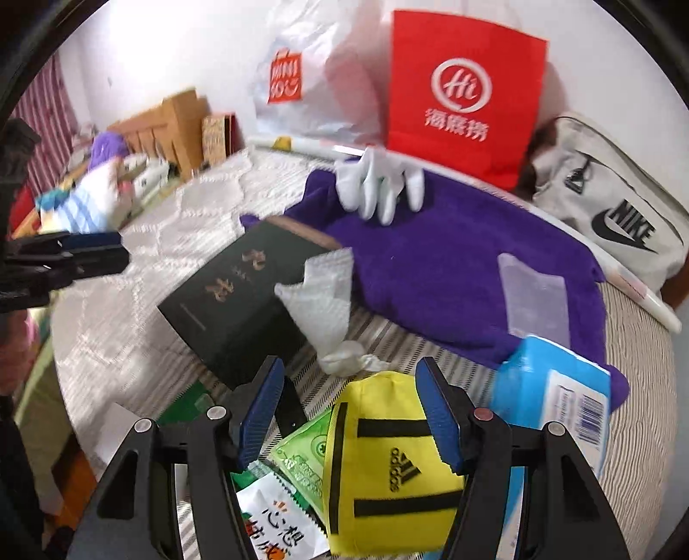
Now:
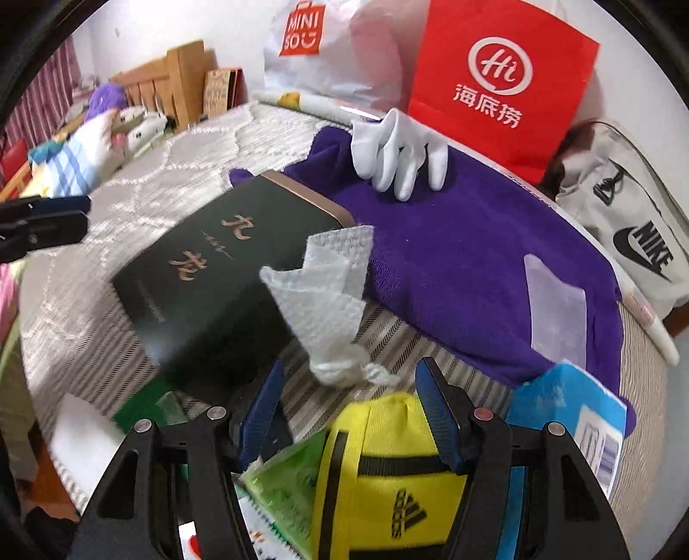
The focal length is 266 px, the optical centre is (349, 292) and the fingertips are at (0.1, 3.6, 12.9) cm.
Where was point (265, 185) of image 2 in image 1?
[271, 227]
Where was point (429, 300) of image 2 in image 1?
[413, 304]
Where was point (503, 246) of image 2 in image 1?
[481, 251]
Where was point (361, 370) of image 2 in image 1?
[357, 360]
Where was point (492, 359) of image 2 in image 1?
[470, 345]
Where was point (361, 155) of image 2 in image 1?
[344, 192]
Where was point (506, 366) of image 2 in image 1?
[483, 349]
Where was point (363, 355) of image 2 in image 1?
[359, 349]
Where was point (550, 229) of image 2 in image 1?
[526, 228]
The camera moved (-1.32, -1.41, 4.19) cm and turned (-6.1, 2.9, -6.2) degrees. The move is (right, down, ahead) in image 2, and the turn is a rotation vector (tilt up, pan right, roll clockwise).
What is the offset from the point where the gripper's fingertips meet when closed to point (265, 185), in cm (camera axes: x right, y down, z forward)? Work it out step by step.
Match in image 1: (271, 227)
Lens distortion: small
Without the rotation = (271, 227) rotated by (6.1, -2.9, 6.2) degrees = (263, 185)
Disparity in x = 263 - 265 = -2 px, too small to triangulate
Estimated depth ≈ 14.1 cm
Right of the camera ≈ -4.9 cm
Down from the camera ≈ -6.2 cm
Offset = (right, down, depth) - fingertips = (-4.9, -6.2, 14.1) - (0.1, 3.6, 12.9) = (-5.0, -9.8, 1.2) cm
Between the fingers? no
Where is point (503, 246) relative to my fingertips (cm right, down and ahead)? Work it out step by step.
Match in image 1: (481, 251)
Lens distortion: too large to triangulate
Estimated depth ≈ 22.1 cm
Right of the camera ≈ 14.6 cm
Down from the camera ≈ -4.4 cm
Offset = (right, down, depth) - fingertips = (14.6, -4.4, 22.1) - (0.1, 3.6, 12.9) = (14.5, -8.0, 9.2) cm
Between the fingers? no
